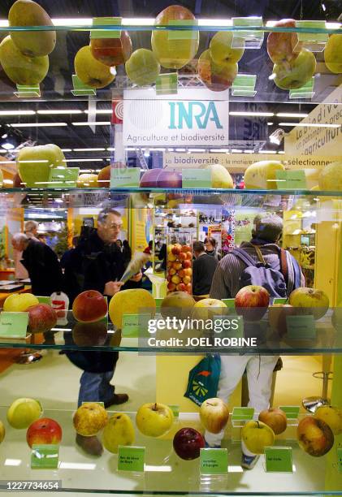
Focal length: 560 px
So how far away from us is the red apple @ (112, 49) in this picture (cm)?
It's about 100.9 centimeters away.

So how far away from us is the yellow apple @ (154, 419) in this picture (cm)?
Its depth is about 111.4 centimeters.

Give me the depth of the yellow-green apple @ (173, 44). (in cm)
Somewhere near 100.4 centimeters.

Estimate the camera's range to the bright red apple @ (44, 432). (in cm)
108.2 centimeters, roughly.

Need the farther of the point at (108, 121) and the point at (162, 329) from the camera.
The point at (108, 121) is more distant.

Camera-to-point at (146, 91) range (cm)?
I'd estimate 112.9 centimeters.

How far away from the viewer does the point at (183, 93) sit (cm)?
That's 115.6 centimeters.

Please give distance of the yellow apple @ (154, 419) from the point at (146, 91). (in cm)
I'd say 65.5 centimeters.

